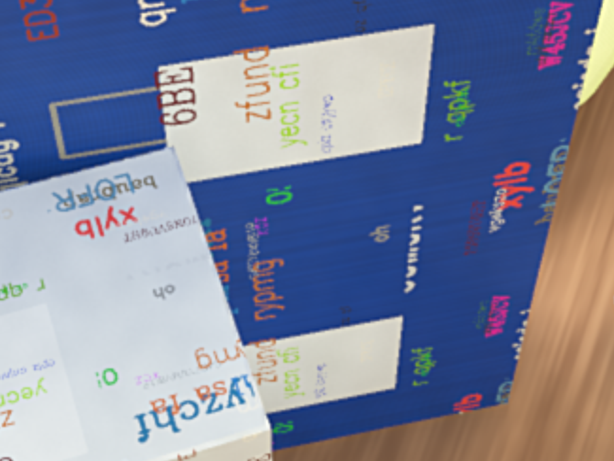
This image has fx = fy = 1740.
Is pixel (575, 212) in front of pixel (361, 363), as seen from the camera? (yes/no) No.
Given pixel (184, 378) and pixel (339, 246), return the one closer to the camera. Tell me briefly. Pixel (184, 378).
How far from pixel (61, 286) is pixel (184, 378)? Tell me briefly. Approximately 1.2 in.
Tell me how far into the scene pixel (231, 291) sits, measured from the camera. Tell me briefly. I'd estimate 15.8 in.
How far away does pixel (144, 169) sit from the point where this was shot? Tell me briefly. Approximately 13.5 in.
If I'm looking through this camera, how far away is pixel (61, 286)? Tell me briefly. About 12.9 in from the camera.
If you measured straight from pixel (575, 212) to pixel (144, 169) with a ruler, what would you get? Tell me briefly. 8.4 in or so.
